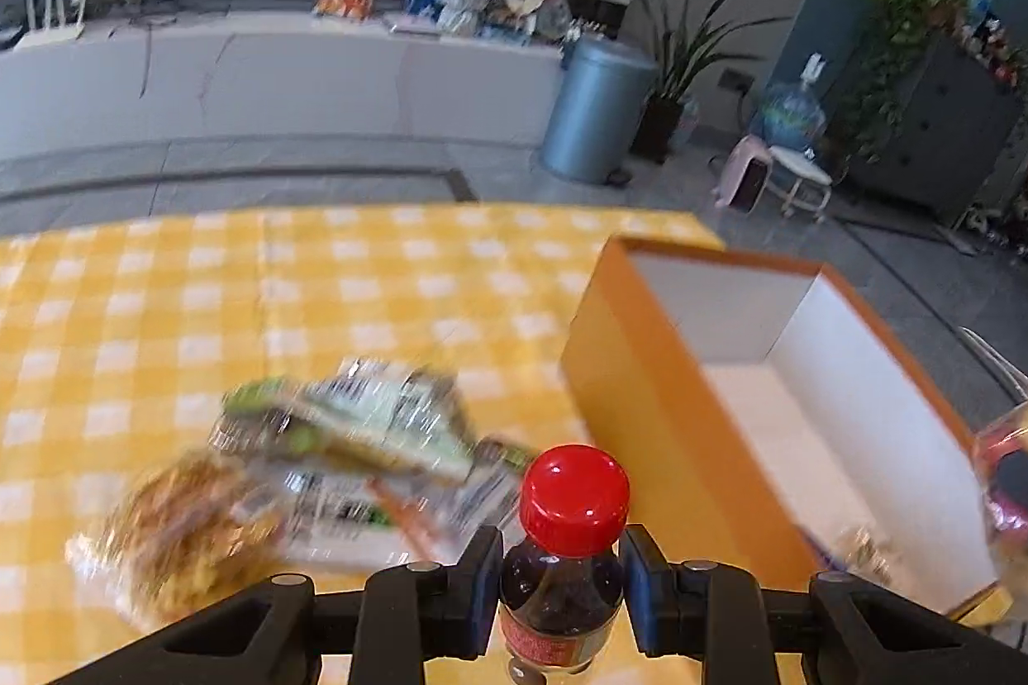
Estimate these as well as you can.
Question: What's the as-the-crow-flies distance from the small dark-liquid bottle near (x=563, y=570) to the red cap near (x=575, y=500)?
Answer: Between the small dark-liquid bottle and the red cap, the distance is 0.014m.

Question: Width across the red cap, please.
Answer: The real width of the red cap is roughly 0.021m.

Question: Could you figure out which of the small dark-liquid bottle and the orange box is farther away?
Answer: Depth comparison of the small dark-liquid bottle and the orange box: the farther is the orange box.

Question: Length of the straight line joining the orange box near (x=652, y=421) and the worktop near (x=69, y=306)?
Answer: In the real scene, the orange box and the worktop are separated by 0.425m, point to point.

